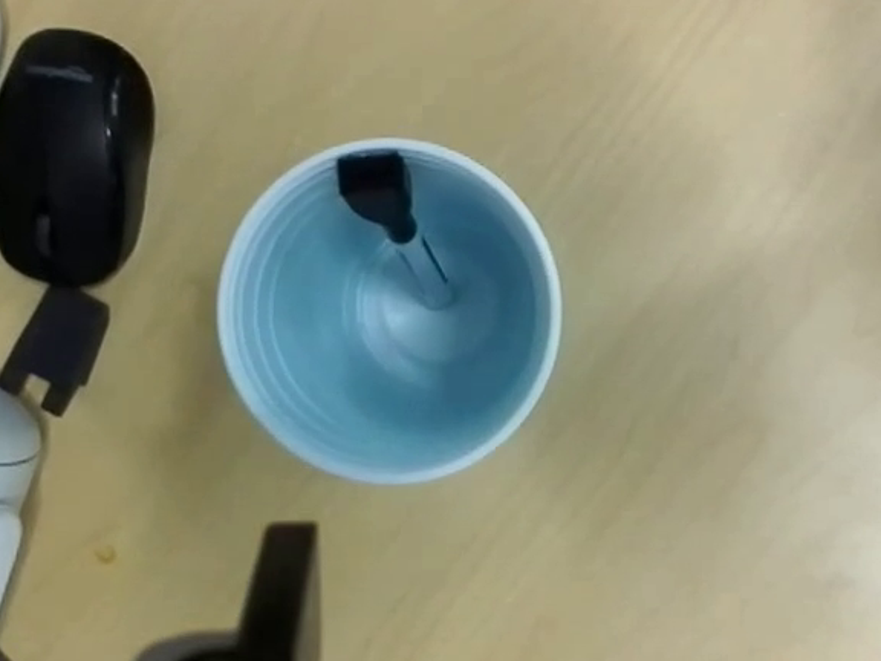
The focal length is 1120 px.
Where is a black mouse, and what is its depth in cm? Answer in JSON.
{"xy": [68, 146], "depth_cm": 41.4}
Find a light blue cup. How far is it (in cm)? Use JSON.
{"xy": [387, 383], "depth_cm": 41.9}
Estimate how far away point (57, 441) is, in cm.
46.3
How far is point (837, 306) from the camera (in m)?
0.405
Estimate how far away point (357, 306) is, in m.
0.425
